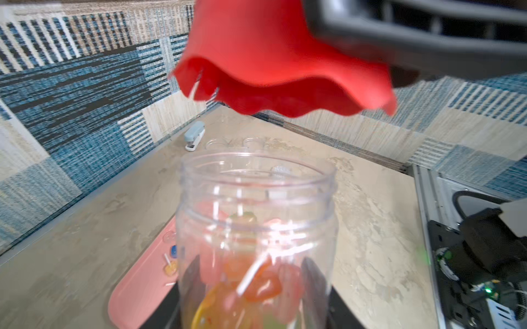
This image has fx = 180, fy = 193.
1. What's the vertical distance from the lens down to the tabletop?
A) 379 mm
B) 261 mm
A)
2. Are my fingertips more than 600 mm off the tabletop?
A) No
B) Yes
A)
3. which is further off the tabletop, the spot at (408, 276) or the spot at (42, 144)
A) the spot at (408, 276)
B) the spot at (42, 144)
B)
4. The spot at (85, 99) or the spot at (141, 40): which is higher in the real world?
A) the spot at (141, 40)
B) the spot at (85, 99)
A)
